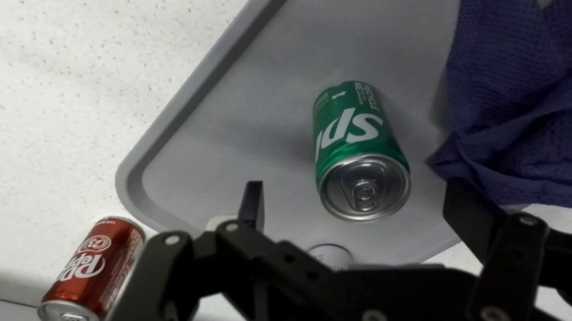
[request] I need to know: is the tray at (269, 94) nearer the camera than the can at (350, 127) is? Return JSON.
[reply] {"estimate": false}
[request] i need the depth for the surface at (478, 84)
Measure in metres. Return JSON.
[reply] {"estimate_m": 0.248}
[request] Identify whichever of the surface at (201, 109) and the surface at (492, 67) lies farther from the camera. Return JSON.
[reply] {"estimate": "surface at (201, 109)"}
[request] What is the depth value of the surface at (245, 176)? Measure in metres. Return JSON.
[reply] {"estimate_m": 0.333}
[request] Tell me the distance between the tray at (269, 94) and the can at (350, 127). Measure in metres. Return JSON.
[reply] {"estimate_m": 0.097}
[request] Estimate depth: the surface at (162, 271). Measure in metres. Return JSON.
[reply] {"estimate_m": 0.093}
